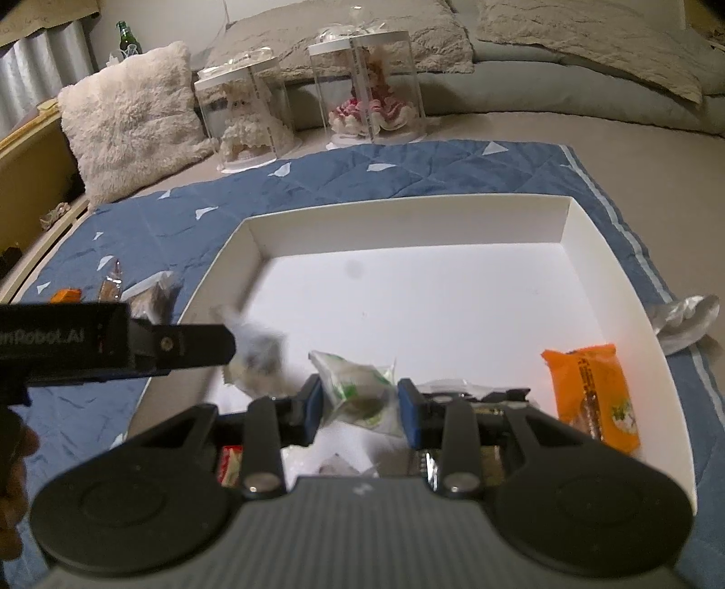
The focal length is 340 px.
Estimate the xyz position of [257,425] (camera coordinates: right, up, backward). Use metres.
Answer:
(-0.027, -0.030, -0.079)

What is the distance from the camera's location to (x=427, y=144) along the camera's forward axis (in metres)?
0.465

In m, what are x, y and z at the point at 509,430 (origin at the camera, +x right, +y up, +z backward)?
(0.037, -0.031, -0.077)

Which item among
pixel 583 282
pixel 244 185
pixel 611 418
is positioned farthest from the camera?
pixel 244 185

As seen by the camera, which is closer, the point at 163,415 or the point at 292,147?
the point at 163,415

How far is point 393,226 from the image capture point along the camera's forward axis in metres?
0.304

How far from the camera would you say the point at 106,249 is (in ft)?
1.476

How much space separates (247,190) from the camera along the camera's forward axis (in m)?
0.483

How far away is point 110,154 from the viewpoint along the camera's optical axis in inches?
21.96

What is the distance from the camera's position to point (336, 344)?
0.824 ft

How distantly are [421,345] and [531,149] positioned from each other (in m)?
0.381

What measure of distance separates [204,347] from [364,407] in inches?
2.70

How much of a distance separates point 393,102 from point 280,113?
0.811ft

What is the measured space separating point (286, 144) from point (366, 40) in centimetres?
29.9

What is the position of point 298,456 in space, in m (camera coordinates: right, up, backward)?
(-0.040, -0.092, -0.193)

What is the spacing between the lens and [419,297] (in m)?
0.269

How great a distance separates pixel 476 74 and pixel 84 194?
1.105 metres

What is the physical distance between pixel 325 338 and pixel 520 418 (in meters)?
0.191

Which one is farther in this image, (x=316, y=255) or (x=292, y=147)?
(x=292, y=147)

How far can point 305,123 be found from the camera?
72.0cm

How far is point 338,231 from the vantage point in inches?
12.43

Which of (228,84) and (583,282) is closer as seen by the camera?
(583,282)

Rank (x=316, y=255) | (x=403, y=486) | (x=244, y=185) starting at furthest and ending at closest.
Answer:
1. (x=244, y=185)
2. (x=316, y=255)
3. (x=403, y=486)
